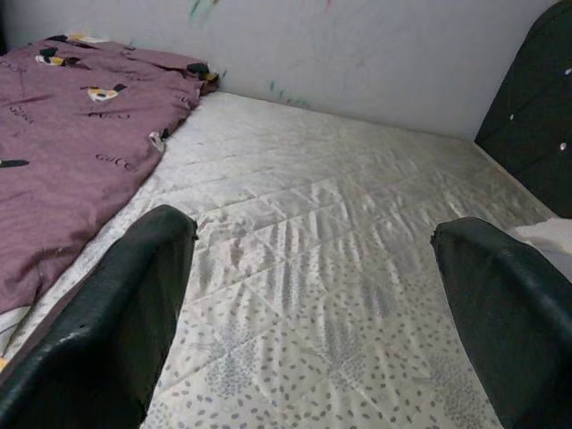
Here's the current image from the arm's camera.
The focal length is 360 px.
Measured from the camera, the closer of the spot at pixel (414, 375) and the spot at pixel (50, 44) is the spot at pixel (414, 375).
The spot at pixel (359, 130) has a depth from the camera of 131 cm.
The camera is separated from the spot at pixel (374, 375) by 48 cm.
The nearer to the camera, of the spot at pixel (17, 335) and the spot at pixel (505, 228), is the spot at pixel (17, 335).
The spot at pixel (458, 250) appears at a camera distance of 9 cm.
Measured in 3D, the distance from the spot at pixel (17, 335) to the spot at pixel (50, 44) is 115 cm.
